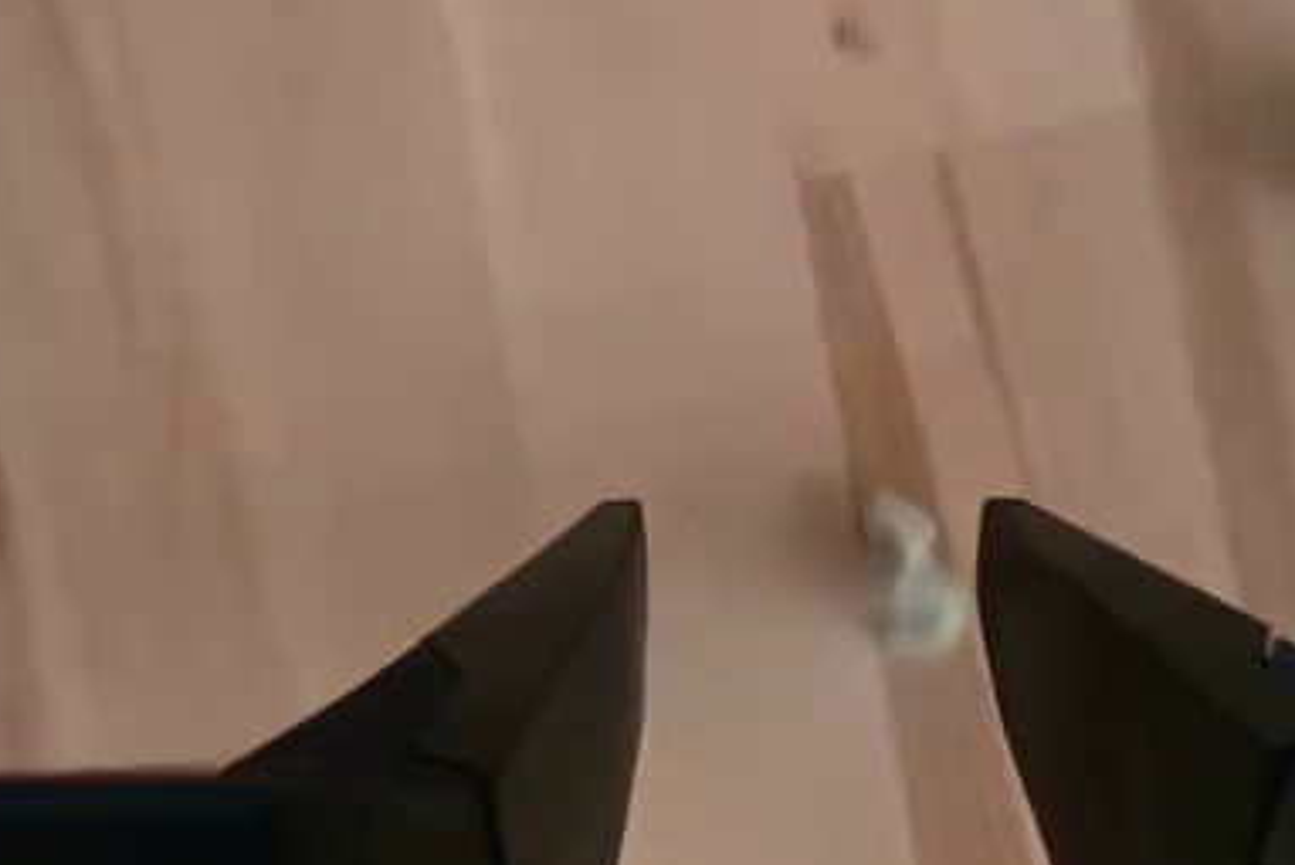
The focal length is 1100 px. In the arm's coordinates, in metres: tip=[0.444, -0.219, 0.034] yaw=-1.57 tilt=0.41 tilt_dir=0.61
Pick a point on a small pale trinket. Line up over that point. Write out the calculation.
Small pale trinket: at (906, 571)
Going straight down, the gripper lands at: (871, 494)
Offset right in the image ≈ 0.005 m
Offset up in the image ≈ -0.009 m
Image right, in the arm's axes = (cos(yaw), sin(yaw)) = (cos(-1.57), sin(-1.57)) = (0.001, -1.000)
Image up, in the arm's axes = (-sin(yaw), cos(yaw)) = (1.000, 0.001)
Move = offset right · image right + offset up · image up = 0.005 · (0.001, -1.000) + (-0.009) · (1.000, 0.001) = (-0.009, -0.005) m
New position = tip + move = (0.444, -0.219) + (-0.009, -0.005) = (0.435, -0.224) m
Distance to move = √((-0.009)² + (-0.005)²) = 0.010 m
Already lined up (within 0.02 m)? 0.010 < 0.02, so yes
